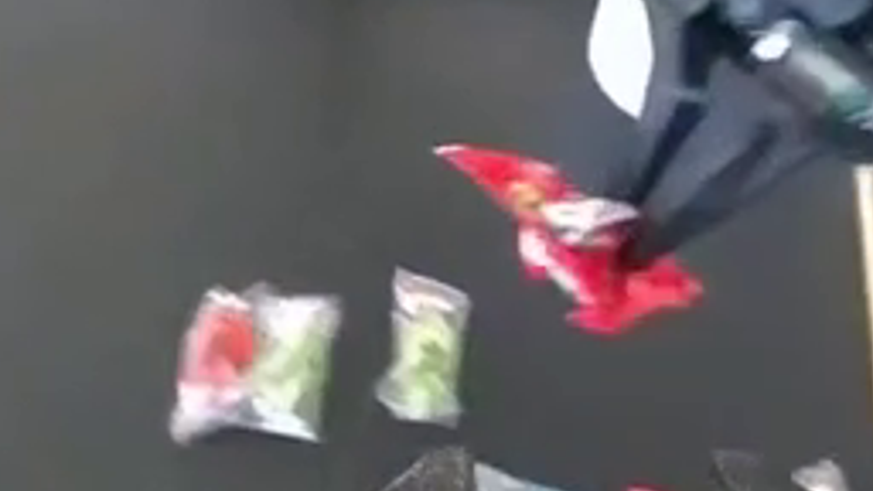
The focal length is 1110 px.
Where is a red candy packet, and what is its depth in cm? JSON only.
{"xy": [578, 223], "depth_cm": 32.1}
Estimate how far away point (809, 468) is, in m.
0.522
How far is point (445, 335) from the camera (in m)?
0.511
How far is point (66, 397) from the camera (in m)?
0.452
